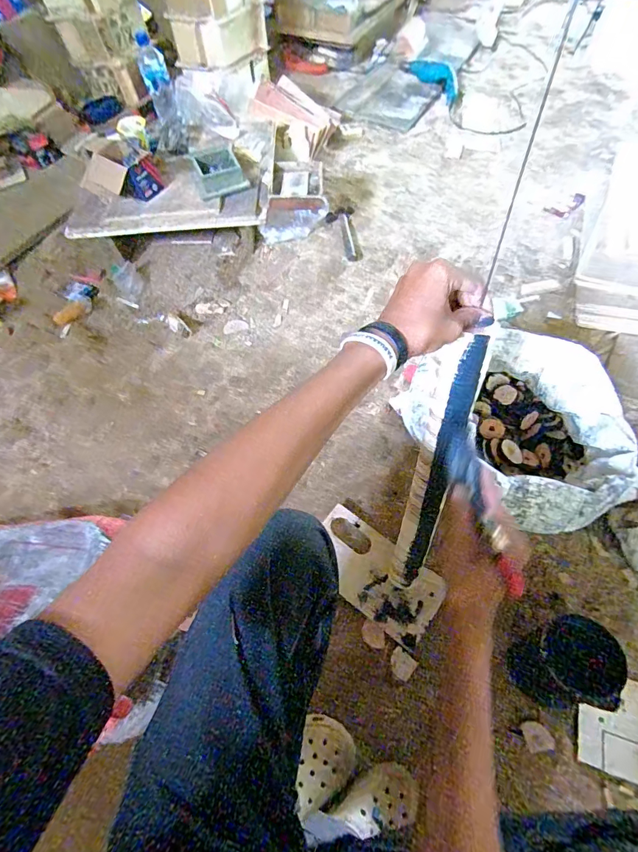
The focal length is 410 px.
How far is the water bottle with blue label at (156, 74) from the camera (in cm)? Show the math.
Opposite edges: (139, 28), (168, 117)
Actual size ≈ 24.4 cm
Size in pixels = √((168 - 139)² + (117 - 28)²) = 94 px
Depth = focal length · actual size / size in pixels = 410 · 24.4 / 94 = 106.4 cm
